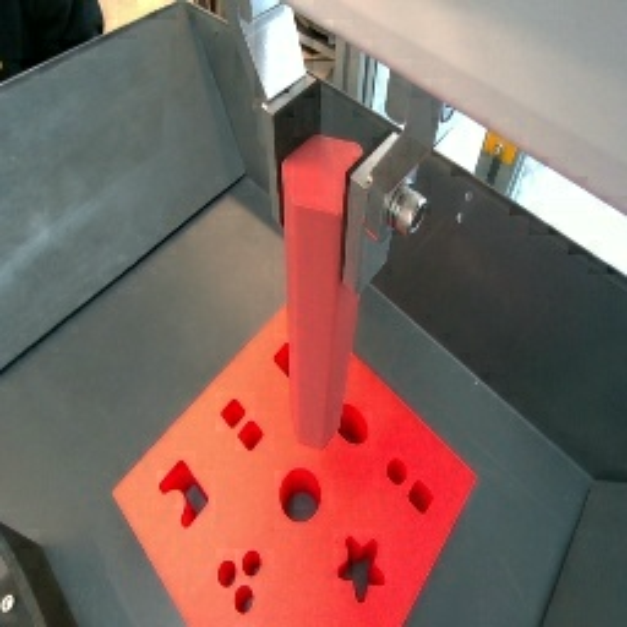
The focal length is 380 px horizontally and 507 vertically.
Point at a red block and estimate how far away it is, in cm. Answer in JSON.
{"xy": [324, 312], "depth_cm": 15.2}
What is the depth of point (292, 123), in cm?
12.9
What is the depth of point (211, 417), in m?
0.36
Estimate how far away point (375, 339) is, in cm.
46.5
